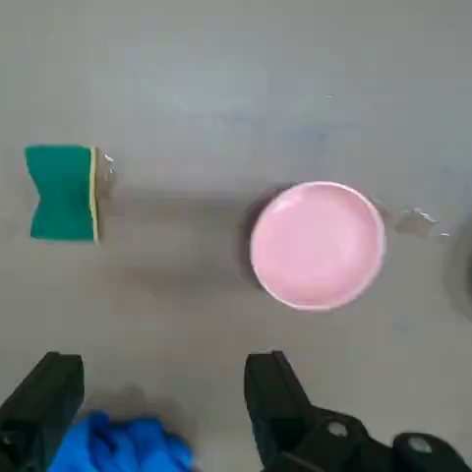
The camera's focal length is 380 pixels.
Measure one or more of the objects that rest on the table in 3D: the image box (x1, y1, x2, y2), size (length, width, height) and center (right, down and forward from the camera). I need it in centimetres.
- green sponge: [26, 145, 98, 241], [10.3, 7.5, 2.0], [-18.5, -4.6, 39.7] cm
- pink plate: [250, 182, 385, 311], [13.3, 13.3, 4.5], [8.3, 0.8, 42.8] cm

